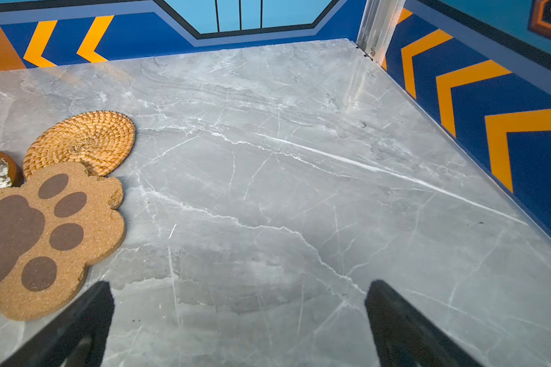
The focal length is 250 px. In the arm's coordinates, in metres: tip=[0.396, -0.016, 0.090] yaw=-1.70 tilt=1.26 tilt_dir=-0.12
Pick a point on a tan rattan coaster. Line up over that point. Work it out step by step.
Tan rattan coaster: at (82, 142)
Spot straight below the gripper: (244, 342)
Error right in the picture ≈ -0.168 m
Error up in the picture ≈ 0.164 m
Picture right, in the arm's axes = (cos(yaw), sin(yaw)) = (cos(-1.70), sin(-1.70)) = (-0.129, -0.992)
Picture up, in the arm's axes = (-sin(yaw), cos(yaw)) = (0.992, -0.129)
Move = error right × picture right + error up × picture up = -0.168 × (-0.129, -0.992) + 0.164 × (0.992, -0.129) = (0.184, 0.145) m
Target = tip + move = (0.396, -0.016) + (0.184, 0.145) = (0.580, 0.129) m
Length of the move = √(0.184² + 0.145²) = 0.234 m
Lined up already (within 0.02 m)? 0.234 ≥ 0.02, so no
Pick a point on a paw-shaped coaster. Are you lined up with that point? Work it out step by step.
Paw-shaped coaster: at (24, 239)
Spot straight below the gripper: (244, 342)
Error right in the picture ≈ -0.164 m
Error up in the picture ≈ 0.059 m
Picture right, in the arm's axes = (cos(yaw), sin(yaw)) = (cos(-1.70), sin(-1.70)) = (-0.129, -0.992)
Picture up, in the arm's axes = (-sin(yaw), cos(yaw)) = (0.992, -0.129)
Move = error right × picture right + error up × picture up = -0.164 × (-0.129, -0.992) + 0.059 × (0.992, -0.129) = (0.080, 0.155) m
Target = tip + move = (0.396, -0.016) + (0.080, 0.155) = (0.476, 0.139) m
Length of the move = √(0.080² + 0.155²) = 0.174 m
Lined up (within 0.02 m)? 0.174 ≥ 0.02, so no
